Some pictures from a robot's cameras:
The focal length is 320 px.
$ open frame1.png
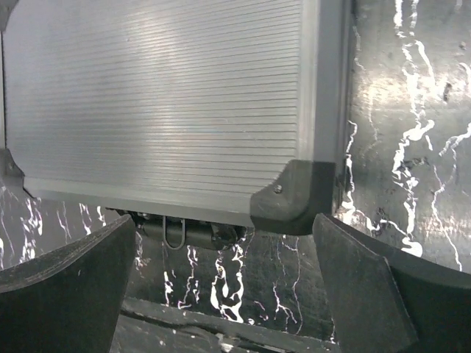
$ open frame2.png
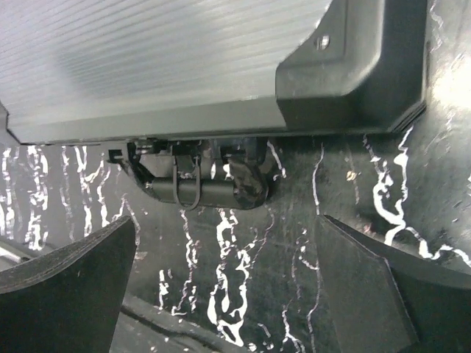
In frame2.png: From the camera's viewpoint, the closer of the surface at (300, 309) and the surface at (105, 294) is the surface at (105, 294).
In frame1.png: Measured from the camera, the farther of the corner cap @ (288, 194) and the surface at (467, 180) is the surface at (467, 180).
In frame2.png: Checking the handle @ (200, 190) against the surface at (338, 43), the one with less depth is the surface at (338, 43).
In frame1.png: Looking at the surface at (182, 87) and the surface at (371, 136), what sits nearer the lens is the surface at (182, 87).
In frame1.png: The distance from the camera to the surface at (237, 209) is 21.4 centimeters.
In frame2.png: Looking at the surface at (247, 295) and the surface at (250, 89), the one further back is the surface at (247, 295).
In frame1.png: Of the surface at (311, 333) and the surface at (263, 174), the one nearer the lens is the surface at (263, 174).
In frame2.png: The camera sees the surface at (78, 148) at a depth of 38.7 centimeters.
